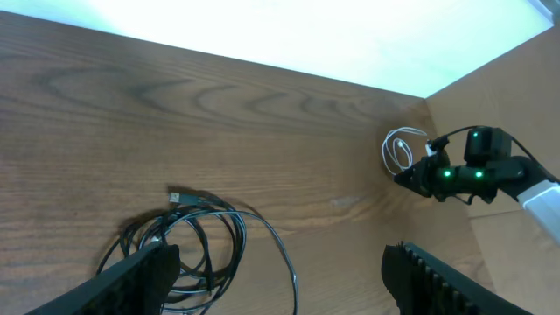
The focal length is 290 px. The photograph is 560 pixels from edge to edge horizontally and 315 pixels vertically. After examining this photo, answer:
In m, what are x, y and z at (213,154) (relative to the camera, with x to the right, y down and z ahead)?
(-0.113, -0.006, 0.472)

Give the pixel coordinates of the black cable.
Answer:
[197,236]

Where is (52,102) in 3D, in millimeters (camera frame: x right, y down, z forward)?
(-303, -72, 370)

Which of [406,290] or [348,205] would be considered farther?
[348,205]

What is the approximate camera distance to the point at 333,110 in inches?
26.83

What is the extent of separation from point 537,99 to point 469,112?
0.16m

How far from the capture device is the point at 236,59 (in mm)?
571

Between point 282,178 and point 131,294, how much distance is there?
45.7 centimetres

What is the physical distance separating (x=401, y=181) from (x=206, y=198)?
1.483 ft

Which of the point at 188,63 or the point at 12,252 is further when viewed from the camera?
the point at 188,63

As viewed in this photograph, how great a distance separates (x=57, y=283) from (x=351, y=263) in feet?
1.50

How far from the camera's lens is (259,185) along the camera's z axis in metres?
0.50

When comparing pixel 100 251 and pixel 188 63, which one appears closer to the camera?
pixel 100 251

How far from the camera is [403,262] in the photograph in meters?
0.09

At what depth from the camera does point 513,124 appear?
757 millimetres

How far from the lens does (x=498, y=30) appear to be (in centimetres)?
66.0

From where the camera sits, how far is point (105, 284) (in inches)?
2.56

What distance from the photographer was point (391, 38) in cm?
61.2
